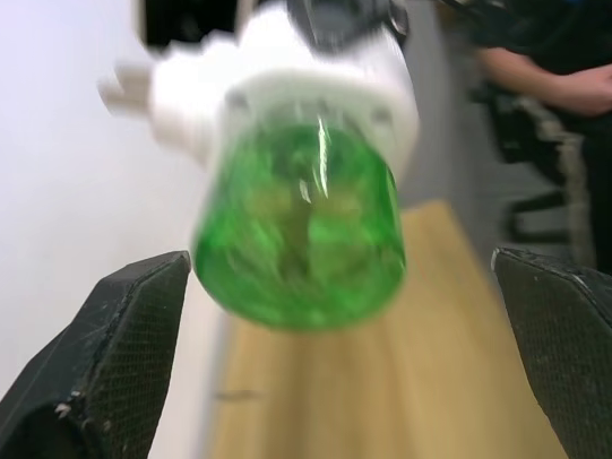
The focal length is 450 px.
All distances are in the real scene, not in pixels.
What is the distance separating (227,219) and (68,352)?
45 millimetres

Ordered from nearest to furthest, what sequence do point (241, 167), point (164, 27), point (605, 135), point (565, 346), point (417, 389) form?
point (565, 346), point (241, 167), point (164, 27), point (417, 389), point (605, 135)

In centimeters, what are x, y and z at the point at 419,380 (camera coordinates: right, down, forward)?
(10.7, 14.4, 42.4)

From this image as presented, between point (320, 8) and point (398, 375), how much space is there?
0.383m

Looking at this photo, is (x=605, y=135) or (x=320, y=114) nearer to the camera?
(x=320, y=114)

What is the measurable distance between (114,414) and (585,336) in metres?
0.072

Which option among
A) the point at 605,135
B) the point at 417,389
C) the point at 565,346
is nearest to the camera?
the point at 565,346

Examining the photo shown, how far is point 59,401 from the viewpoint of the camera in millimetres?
56

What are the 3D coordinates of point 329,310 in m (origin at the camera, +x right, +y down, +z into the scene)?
(0.006, 0.019, 0.106)

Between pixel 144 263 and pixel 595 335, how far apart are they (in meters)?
0.080

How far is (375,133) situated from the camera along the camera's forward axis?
116 millimetres

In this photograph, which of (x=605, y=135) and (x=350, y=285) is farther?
(x=605, y=135)

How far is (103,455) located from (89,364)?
0.042 ft

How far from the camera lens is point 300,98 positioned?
0.362 feet

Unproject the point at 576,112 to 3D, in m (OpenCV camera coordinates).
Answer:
(0.566, -0.245, 0.924)

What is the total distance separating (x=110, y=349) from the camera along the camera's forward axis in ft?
0.208

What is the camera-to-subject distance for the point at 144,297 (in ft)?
0.246

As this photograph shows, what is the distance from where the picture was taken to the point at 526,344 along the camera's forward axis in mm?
89

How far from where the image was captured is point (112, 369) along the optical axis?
63 mm

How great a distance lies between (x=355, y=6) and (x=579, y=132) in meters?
1.036

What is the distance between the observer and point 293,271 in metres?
0.102

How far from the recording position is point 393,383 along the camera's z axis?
43.1 cm

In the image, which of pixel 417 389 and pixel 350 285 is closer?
pixel 350 285
